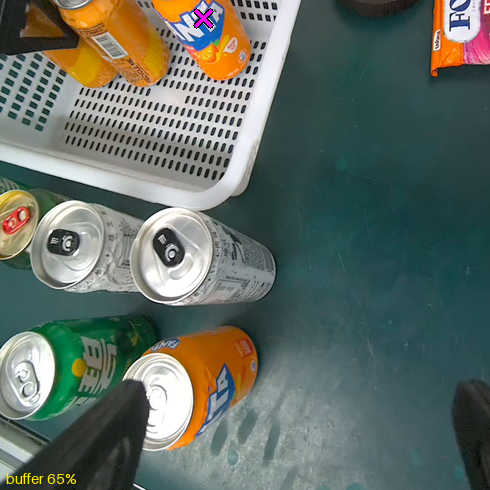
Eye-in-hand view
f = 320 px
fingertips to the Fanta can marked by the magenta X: 31.4 cm
